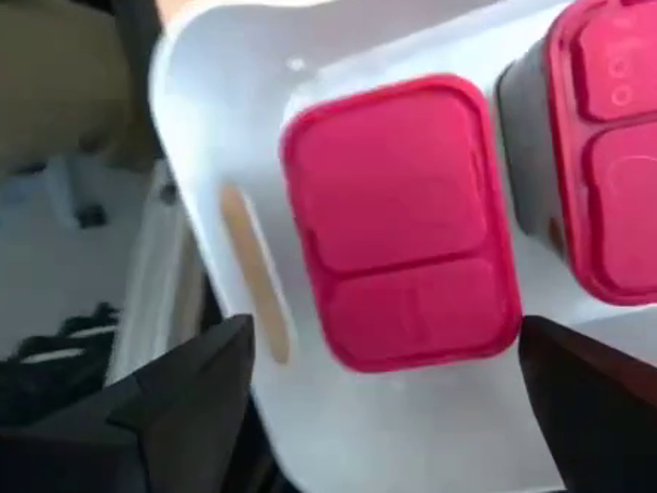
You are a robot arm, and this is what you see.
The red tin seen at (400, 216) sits 10.7 cm from the camera.
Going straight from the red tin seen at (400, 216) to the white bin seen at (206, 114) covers 6.2 cm.
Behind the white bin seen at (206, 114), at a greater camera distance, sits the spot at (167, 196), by 7.0 cm.
